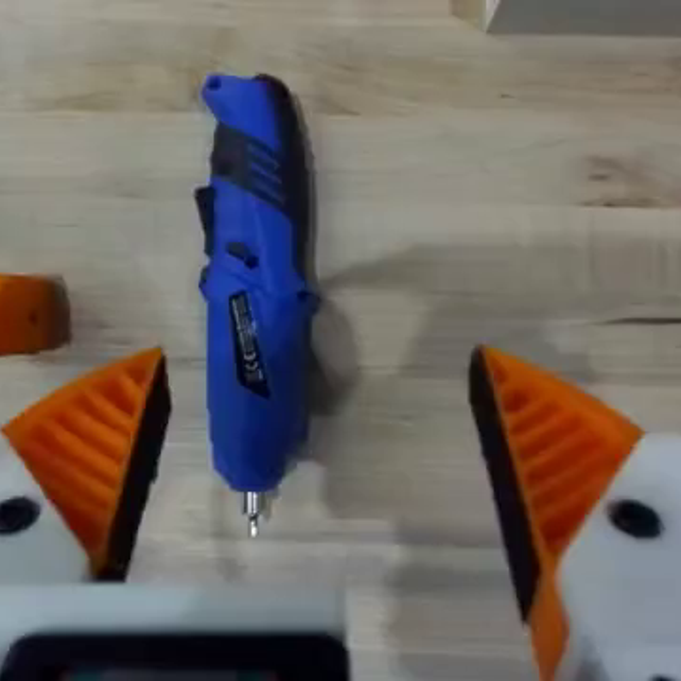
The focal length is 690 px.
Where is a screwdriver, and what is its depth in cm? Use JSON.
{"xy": [256, 284], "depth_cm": 32.6}
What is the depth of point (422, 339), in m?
0.363
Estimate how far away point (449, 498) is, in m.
0.363
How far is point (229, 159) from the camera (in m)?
0.332
